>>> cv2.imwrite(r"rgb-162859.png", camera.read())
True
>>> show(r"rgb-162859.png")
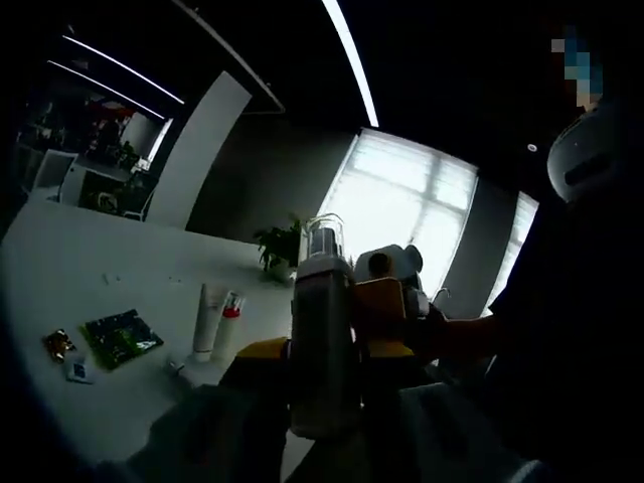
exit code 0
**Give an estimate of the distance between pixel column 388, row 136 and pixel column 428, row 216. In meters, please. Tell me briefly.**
Somewhere around 1.24m.

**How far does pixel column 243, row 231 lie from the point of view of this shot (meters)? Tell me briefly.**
Estimated at 3.06m.

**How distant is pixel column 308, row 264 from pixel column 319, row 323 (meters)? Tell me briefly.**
0.03m or so.

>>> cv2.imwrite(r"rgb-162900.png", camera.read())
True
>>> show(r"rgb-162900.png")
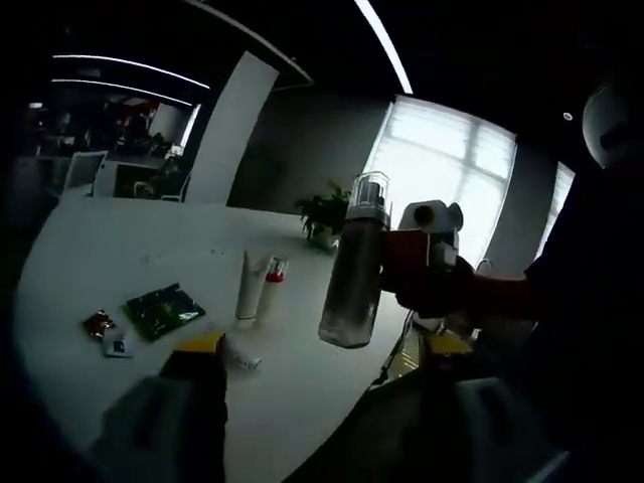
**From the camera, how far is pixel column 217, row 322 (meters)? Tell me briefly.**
Looks like 0.37m.

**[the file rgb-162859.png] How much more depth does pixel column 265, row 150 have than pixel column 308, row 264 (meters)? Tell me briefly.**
Roughly 3.06m farther from the camera.

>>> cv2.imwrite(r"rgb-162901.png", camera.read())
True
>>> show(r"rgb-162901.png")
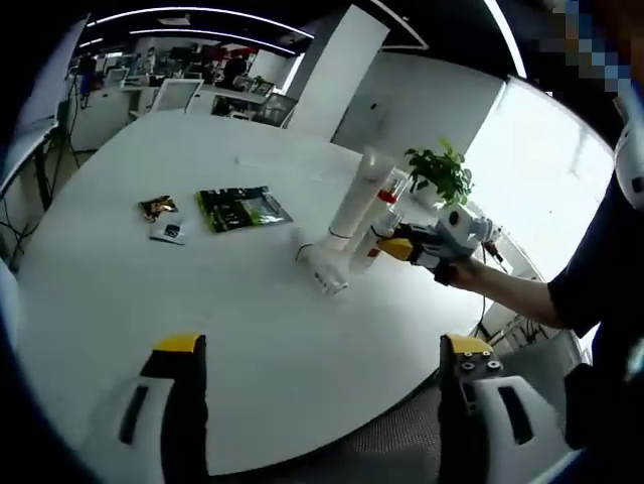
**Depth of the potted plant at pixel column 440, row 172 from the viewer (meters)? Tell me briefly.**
Close to 0.87m.

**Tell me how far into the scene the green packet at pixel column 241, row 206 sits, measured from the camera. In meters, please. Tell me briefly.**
Close to 0.35m.

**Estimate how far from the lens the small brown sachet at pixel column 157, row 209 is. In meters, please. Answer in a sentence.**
I'd estimate 0.26m.

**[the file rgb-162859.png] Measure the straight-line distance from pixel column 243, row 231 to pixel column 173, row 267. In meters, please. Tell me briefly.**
Somewhere around 2.55m.

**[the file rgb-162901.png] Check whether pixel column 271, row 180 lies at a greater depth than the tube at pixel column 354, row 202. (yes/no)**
Yes

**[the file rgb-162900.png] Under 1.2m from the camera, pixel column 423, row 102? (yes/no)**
No

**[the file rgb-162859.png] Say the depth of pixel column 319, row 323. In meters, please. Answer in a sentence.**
That's 0.09m.

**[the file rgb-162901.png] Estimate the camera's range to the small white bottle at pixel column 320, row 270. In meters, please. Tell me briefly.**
Close to 0.30m.

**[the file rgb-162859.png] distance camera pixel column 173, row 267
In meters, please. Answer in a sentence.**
That's 0.62m.

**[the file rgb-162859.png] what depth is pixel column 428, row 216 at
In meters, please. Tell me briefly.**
2.34m from the camera.

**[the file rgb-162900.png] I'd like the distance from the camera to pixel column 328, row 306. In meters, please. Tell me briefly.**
Roughly 0.12m from the viewpoint.

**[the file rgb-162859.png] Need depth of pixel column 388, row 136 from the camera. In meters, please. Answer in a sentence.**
I'd estimate 2.59m.

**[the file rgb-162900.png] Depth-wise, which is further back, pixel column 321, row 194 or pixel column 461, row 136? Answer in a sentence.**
The farther one is pixel column 321, row 194.

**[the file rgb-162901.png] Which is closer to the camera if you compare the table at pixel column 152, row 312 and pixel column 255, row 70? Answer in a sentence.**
The table at pixel column 152, row 312 is in front.

